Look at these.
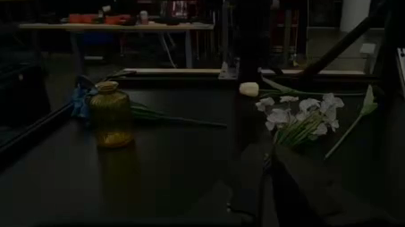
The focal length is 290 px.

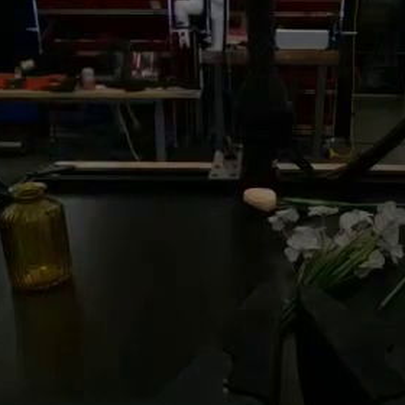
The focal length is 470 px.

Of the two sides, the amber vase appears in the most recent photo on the left.
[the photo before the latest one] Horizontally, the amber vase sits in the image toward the left.
